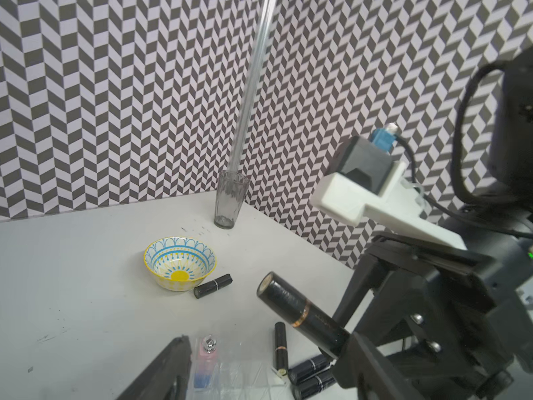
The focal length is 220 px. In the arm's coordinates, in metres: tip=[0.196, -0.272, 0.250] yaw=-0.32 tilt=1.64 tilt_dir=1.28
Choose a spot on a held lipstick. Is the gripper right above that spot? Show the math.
Held lipstick: at (298, 312)
Going straight down, the gripper lands: below the image
Gap right in the image ≈ 0.026 m
Gap up in the image ≈ 0.033 m
Image right, in the arm's axes = (cos(yaw), sin(yaw)) = (cos(-0.32), sin(-0.32)) = (0.949, -0.315)
Image up, in the arm's axes = (-sin(yaw), cos(yaw)) = (0.315, 0.949)
Move = gap right × image right + gap up × image up = 0.026 × (0.949, -0.315) + 0.033 × (0.315, 0.949) = (0.035, 0.023) m
Target = tip + move = (0.196, -0.272) + (0.035, 0.023) = (0.231, -0.249) m
Length of the move = √(0.035² + 0.023²) = 0.042 m
Lined up (within 0.02 m)? 0.042 ≥ 0.02, so no
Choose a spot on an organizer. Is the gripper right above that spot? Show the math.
Organizer: at (243, 377)
Going straight down, the gripper lands: below the image
Gap right in the image ≈ 0.046 m
Gap up in the image ≈ 0.137 m
Image right, in the arm's axes = (cos(yaw), sin(yaw)) = (cos(-0.32), sin(-0.32)) = (0.949, -0.315)
Image up, in the arm's axes = (-sin(yaw), cos(yaw)) = (0.315, 0.949)
Move = gap right × image right + gap up × image up = 0.046 × (0.949, -0.315) + 0.137 × (0.315, 0.949) = (0.087, 0.116) m
Target = tip + move = (0.196, -0.272) + (0.087, 0.116) = (0.283, -0.156) m
Length of the move = √(0.087² + 0.116²) = 0.145 m
Lined up (within 0.02 m)? 0.145 ≥ 0.02, so no
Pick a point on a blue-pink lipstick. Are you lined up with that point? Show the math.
Blue-pink lipstick: at (207, 360)
Going straight down, the gripper lands: below the image
Gap right in the image ≈ -0.008 m
Gap up in the image ≈ 0.149 m
Image right, in the arm's axes = (cos(yaw), sin(yaw)) = (cos(-0.32), sin(-0.32)) = (0.949, -0.315)
Image up, in the arm's axes = (-sin(yaw), cos(yaw)) = (0.315, 0.949)
Move = gap right × image right + gap up × image up = -0.008 × (0.949, -0.315) + 0.149 × (0.315, 0.949) = (0.039, 0.144) m
Target = tip + move = (0.196, -0.272) + (0.039, 0.144) = (0.235, -0.128) m
Length of the move = √(0.039² + 0.144²) = 0.149 m
Lined up (within 0.02 m)? 0.149 ≥ 0.02, so no
